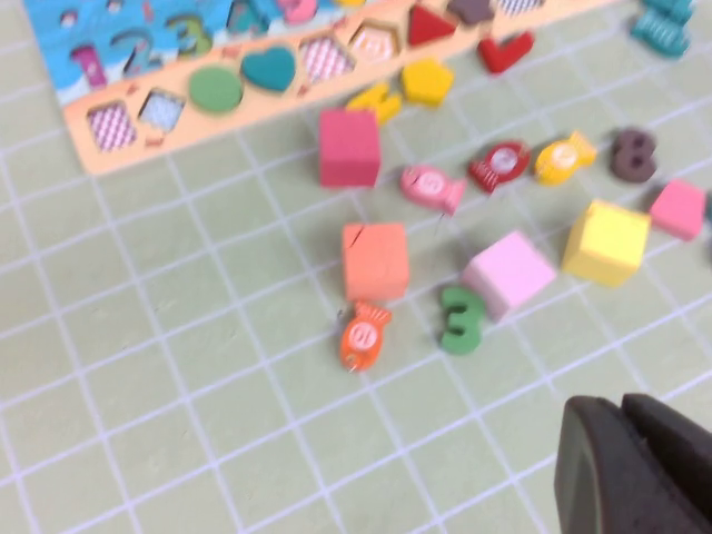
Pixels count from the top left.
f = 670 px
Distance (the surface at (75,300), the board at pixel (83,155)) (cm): 10
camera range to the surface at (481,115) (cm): 47
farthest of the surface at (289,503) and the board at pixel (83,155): board at pixel (83,155)
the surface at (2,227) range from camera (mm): 421
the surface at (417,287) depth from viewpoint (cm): 41
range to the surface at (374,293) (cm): 39
